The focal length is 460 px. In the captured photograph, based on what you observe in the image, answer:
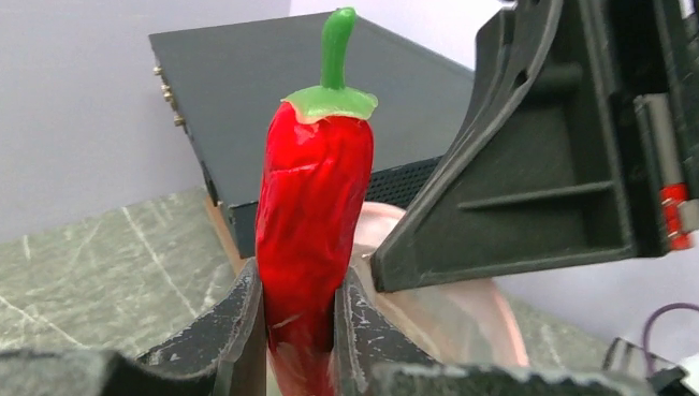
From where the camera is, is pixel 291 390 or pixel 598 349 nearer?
pixel 291 390

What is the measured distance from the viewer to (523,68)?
15.9 cm

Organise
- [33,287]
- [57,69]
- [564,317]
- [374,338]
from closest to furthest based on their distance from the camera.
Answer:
[374,338], [33,287], [57,69], [564,317]

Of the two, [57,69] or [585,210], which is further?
[57,69]

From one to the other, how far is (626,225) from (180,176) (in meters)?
0.79

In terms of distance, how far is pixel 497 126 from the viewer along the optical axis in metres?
0.15

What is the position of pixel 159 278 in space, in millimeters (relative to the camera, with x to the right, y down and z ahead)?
(-255, 108, 604)

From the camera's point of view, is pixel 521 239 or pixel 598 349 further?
pixel 598 349

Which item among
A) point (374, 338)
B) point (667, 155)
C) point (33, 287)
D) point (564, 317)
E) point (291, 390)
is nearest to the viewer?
point (374, 338)

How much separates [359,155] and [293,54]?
463 millimetres

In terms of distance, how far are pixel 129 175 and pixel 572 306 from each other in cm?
72.5

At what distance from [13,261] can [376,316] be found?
65.2 cm

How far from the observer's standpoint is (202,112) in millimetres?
399

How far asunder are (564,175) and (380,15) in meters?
0.68

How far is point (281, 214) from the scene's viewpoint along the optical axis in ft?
0.34

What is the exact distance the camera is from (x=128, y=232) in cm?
68.4

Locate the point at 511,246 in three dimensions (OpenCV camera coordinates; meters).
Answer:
(0.053, 0.016, 0.154)

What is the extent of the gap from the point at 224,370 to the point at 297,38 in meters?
0.57

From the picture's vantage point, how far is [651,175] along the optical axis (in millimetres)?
144

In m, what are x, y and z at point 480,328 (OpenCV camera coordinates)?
(0.045, 0.045, 0.158)

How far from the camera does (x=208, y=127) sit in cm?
37.4

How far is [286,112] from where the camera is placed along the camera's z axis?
4.00 inches

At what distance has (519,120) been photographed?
0.528 ft
